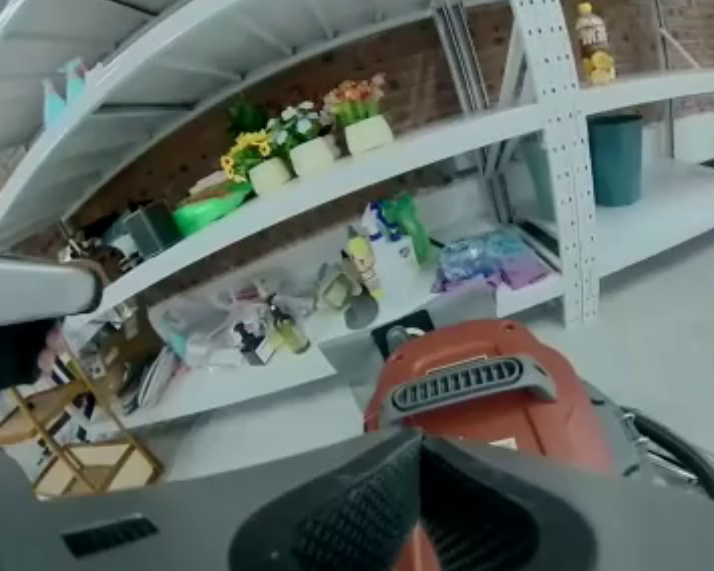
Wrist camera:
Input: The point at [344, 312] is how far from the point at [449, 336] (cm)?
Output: Roughly 67.7cm.
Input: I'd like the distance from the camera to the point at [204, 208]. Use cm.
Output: Roughly 74.3cm.
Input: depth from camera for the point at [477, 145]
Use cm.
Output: Roughly 53.0cm.
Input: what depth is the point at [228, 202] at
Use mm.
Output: Roughly 784mm.
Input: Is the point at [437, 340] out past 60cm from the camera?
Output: No.
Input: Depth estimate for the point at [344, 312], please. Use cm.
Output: Roughly 96.5cm.
